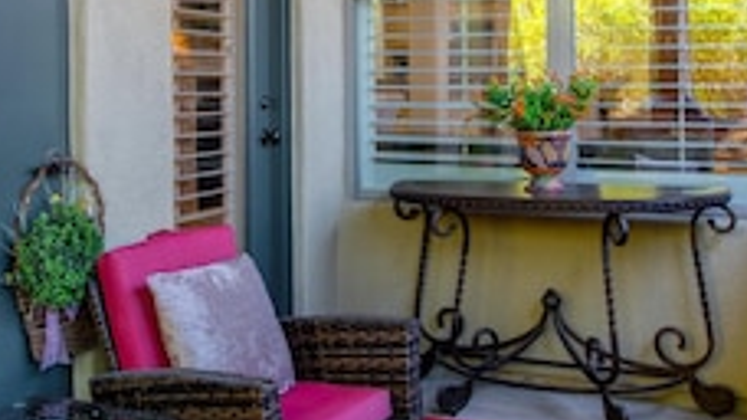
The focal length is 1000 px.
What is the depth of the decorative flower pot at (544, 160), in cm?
393.8
